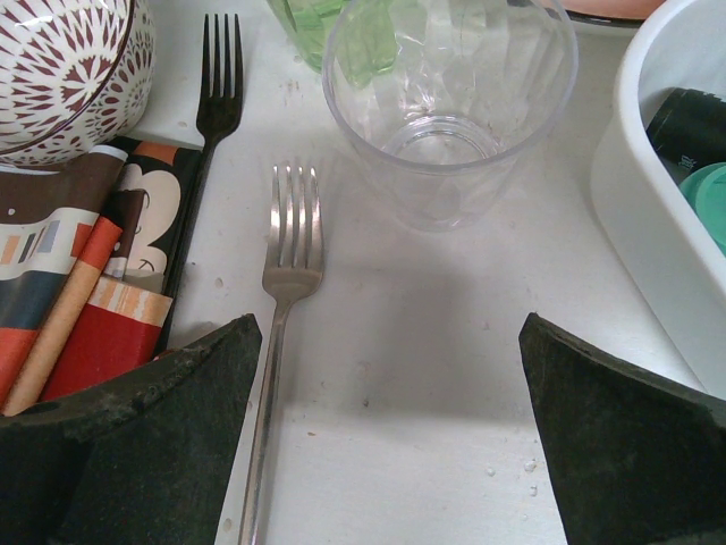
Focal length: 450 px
**Question:** Checking: how far is point column 514, row 67 from my camera right now? Tell me briefly.
**Answer:** It's about 16.5 centimetres away.

**Question:** What distance is point column 509, row 303 from the camera at? Tell me briefly.
**Answer:** Point column 509, row 303 sits about 18.2 centimetres away.

**Question:** which one is more distant point column 553, row 245 or point column 187, row 94
Tell me briefly.
**Answer:** I'd go with point column 187, row 94.

**Question:** Does point column 619, row 368 lie beyond 20 centimetres of the camera?
**Answer:** No

**Question:** What is the distance between the camera and point column 305, row 320? Tell me briefly.
**Answer:** 19.2 centimetres from the camera.

**Question:** What depth does the camera see point column 269, row 453 at? Tell me briefly.
**Answer:** Estimated at 17.9 centimetres.

